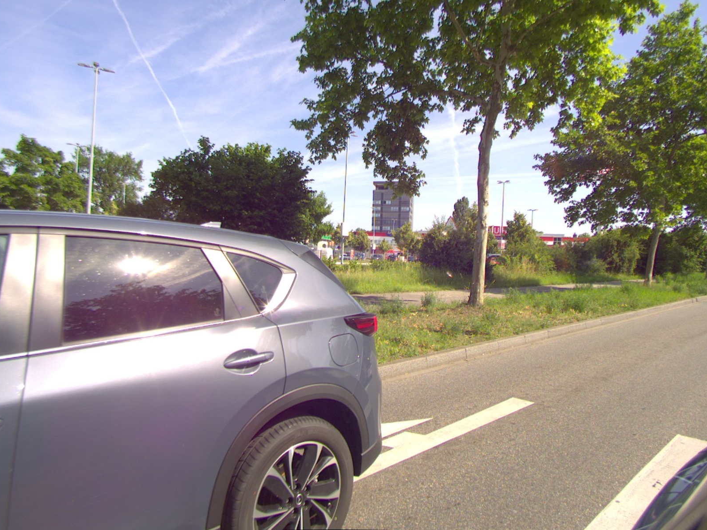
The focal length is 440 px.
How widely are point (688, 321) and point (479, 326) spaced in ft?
23.6

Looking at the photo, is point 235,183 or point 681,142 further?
point 681,142

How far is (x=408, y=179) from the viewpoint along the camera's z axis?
46.9 ft

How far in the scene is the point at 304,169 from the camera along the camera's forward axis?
14182 millimetres

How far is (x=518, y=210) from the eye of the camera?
1738 inches

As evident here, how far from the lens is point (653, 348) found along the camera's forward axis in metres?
7.88

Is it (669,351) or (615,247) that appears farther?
(615,247)

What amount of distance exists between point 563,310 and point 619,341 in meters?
3.38

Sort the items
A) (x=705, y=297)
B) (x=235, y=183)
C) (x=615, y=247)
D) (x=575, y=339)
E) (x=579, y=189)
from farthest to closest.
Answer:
(x=615, y=247)
(x=579, y=189)
(x=705, y=297)
(x=235, y=183)
(x=575, y=339)

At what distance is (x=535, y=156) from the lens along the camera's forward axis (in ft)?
71.2

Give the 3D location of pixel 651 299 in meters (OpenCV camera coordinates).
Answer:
(9.87, 1.10, 15.00)

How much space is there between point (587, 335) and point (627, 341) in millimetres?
844

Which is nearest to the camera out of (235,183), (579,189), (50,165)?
(235,183)

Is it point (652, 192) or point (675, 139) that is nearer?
point (652, 192)

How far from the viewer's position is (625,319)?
1210cm

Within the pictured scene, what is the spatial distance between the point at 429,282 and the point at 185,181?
12361mm

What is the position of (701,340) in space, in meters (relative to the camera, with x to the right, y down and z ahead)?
(6.70, 1.40, 8.79)

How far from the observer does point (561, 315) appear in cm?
1068

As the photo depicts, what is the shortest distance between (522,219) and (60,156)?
3979 centimetres

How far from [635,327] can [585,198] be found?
46.3 feet

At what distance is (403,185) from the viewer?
14.4m

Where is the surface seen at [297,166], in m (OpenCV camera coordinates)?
(-1.94, -3.27, 15.05)

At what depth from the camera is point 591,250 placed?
34.5m
